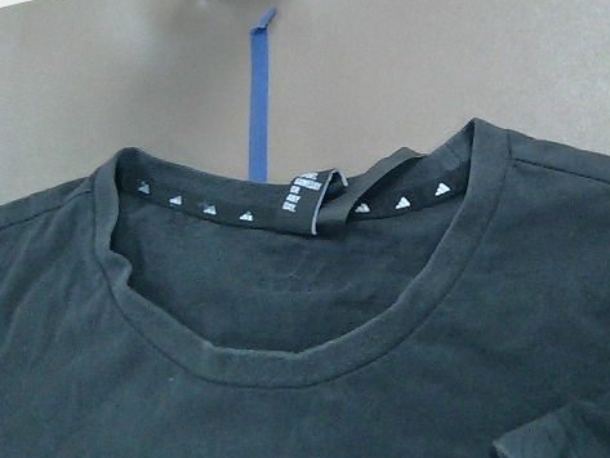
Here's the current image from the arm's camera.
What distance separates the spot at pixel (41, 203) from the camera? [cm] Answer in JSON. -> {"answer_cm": 33.5}
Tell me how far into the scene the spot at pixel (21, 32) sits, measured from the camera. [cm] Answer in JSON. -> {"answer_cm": 38.7}
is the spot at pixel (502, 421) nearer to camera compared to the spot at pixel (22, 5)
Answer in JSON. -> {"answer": true}
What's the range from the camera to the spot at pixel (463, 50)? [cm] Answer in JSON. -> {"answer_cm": 29.6}
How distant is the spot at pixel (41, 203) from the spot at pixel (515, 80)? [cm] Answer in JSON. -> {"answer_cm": 25.7}
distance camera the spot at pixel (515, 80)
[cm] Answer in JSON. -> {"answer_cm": 28.3}
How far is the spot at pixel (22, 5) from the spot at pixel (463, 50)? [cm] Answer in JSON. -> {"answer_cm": 28.5}
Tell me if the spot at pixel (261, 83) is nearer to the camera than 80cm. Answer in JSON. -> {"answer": true}
